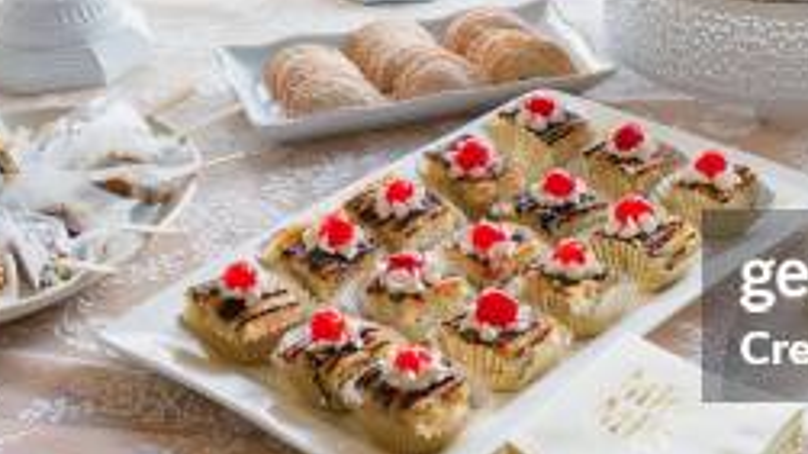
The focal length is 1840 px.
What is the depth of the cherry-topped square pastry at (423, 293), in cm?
150.6
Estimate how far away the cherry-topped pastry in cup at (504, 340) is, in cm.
144.6
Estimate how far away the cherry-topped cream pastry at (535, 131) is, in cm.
176.3
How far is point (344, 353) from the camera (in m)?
1.417
